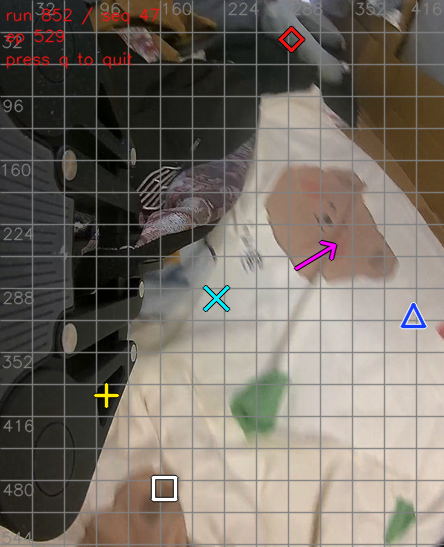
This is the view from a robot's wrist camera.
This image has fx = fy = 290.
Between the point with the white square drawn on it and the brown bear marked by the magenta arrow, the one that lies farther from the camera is the brown bear marked by the magenta arrow.
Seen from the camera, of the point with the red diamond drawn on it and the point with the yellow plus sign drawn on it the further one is the point with the red diamond drawn on it.
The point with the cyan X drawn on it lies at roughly 27.8 centimeters from the camera.
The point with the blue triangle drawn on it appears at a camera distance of 30.4 centimeters.
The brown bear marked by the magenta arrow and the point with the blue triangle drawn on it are 13.6 centimeters apart.
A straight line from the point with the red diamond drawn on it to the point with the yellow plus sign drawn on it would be 72.1 centimeters long.
